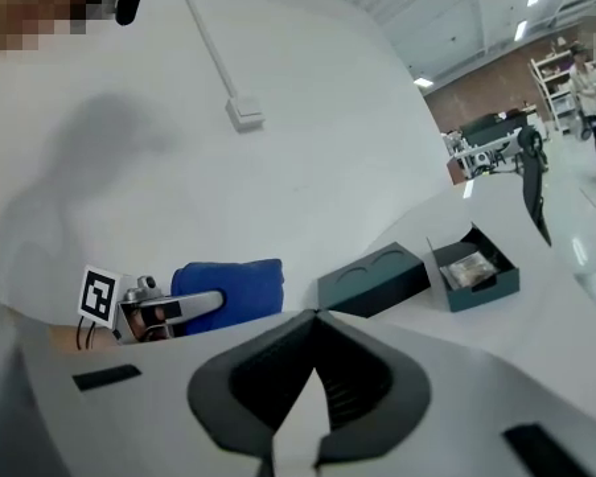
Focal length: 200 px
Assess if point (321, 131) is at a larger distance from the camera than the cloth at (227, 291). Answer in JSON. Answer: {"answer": true}
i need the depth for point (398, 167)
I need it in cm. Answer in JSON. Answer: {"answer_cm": 93.1}
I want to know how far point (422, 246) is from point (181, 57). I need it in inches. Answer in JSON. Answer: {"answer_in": 36.6}
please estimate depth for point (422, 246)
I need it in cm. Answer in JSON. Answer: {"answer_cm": 52.9}
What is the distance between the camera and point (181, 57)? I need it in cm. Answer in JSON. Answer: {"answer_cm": 41.5}
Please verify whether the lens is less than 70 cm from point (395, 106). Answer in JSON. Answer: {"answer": false}
